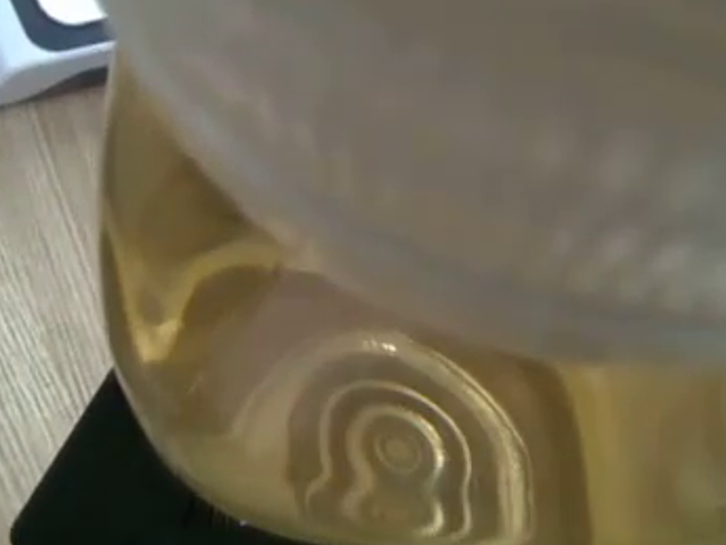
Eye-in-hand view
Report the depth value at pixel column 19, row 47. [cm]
28 centimeters from the camera.
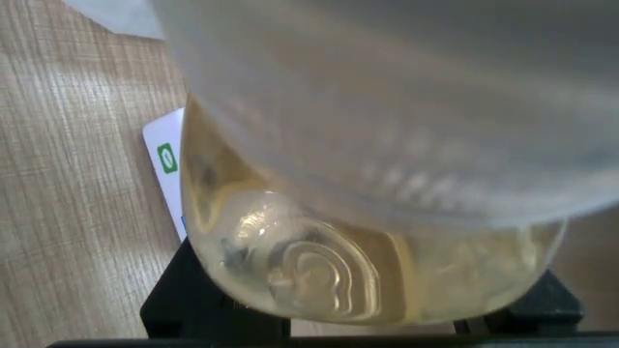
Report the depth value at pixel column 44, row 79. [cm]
17 centimeters from the camera.
